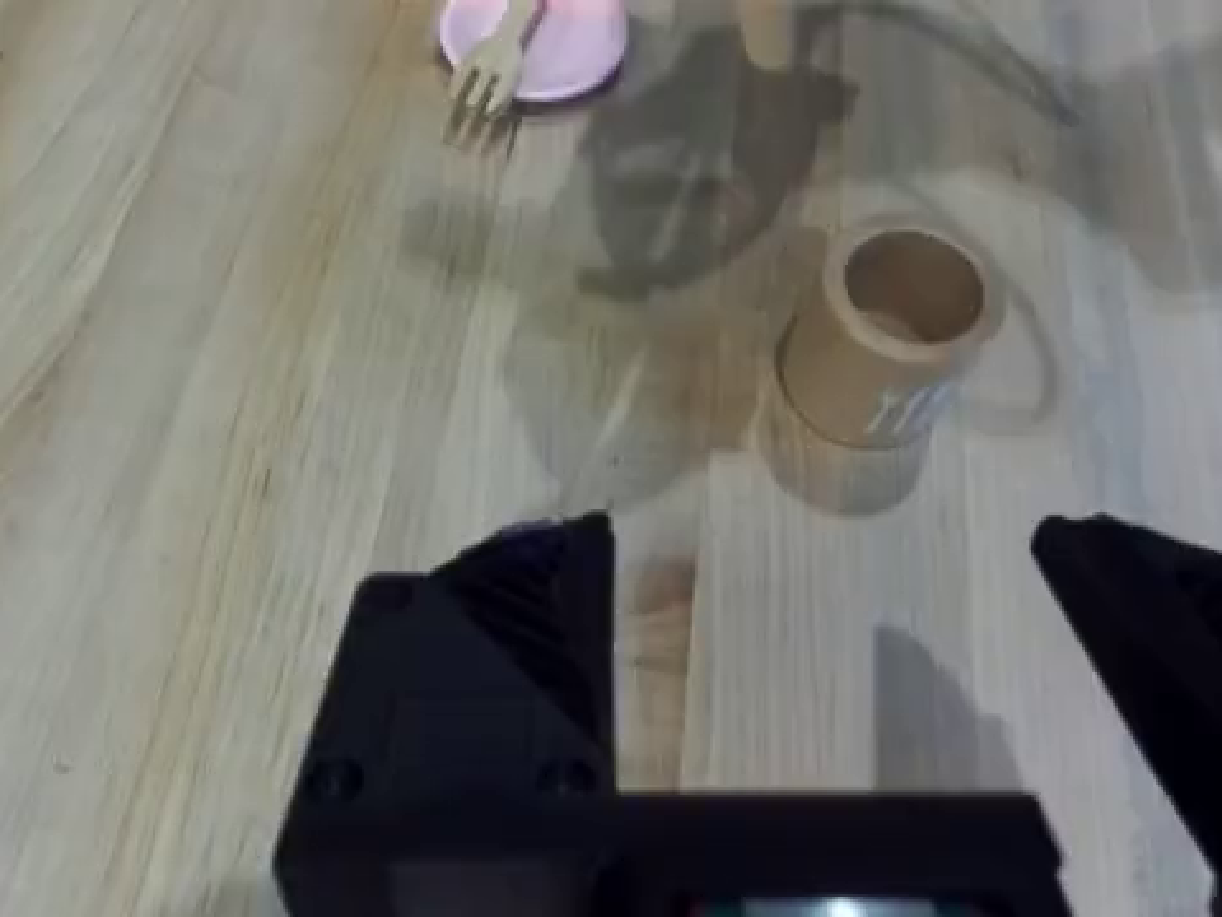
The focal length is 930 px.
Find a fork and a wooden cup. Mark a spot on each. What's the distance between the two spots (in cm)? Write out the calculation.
Fork: pixel (484, 80), depth ~ 37.3 cm
Wooden cup: pixel (846, 355), depth ~ 29.2 cm
Difference in the image plane ~ 17.4 cm
Depth difference = 37.3 - 29.2 = 8.1 cm
Total distance = sqrt(difference in the image plane**2 + depth difference**2) = sqrt(17.4**2 + 8.1**2) = 19.2 cm
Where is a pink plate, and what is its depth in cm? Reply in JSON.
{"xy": [581, 36], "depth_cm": 40.0}
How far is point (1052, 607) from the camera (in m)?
0.309
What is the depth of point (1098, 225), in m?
0.381
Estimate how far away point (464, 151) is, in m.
0.378
